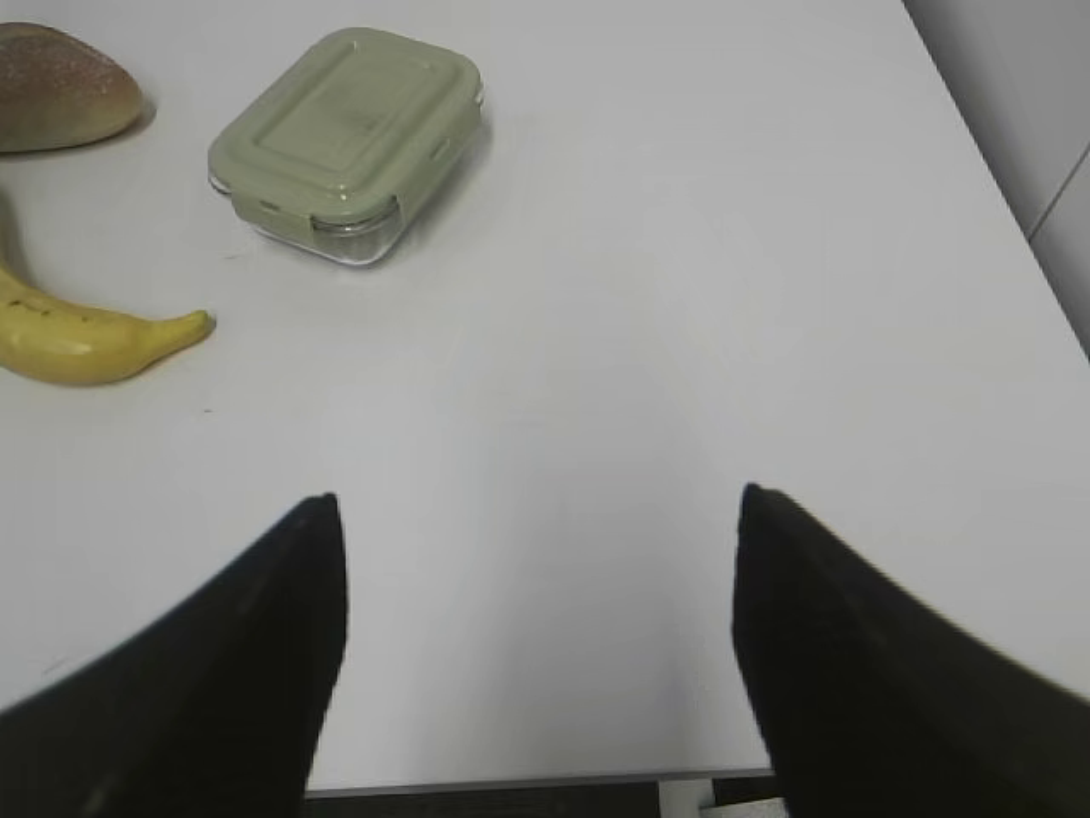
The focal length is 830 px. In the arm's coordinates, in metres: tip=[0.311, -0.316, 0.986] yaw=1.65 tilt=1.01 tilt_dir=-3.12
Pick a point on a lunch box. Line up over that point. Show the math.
Lunch box: pixel (349, 145)
Going straight down, the gripper lands at: (476, 781)
Offset right in the image ≈ -0.073 m
Offset up in the image ≈ 0.283 m
Image right, in the arm's axes = (cos(yaw), sin(yaw)) = (cos(1.65), sin(1.65)) = (-0.079, 0.997)
Image up, in the arm's axes = (-sin(yaw), cos(yaw)) = (-0.997, -0.079)
Move = offset right × image right + offset up × image up = -0.073 × (-0.079, 0.997) + 0.283 × (-0.997, -0.079) = (-0.276, -0.095) m
Goal = tip + move = (0.311, -0.316) + (-0.276, -0.095) = (0.035, -0.411) m
Length of the move = √((-0.276)² + (-0.095)²) = 0.292 m
Lined up before the move (within 0.02 m)? 0.292 ≥ 0.02, so no
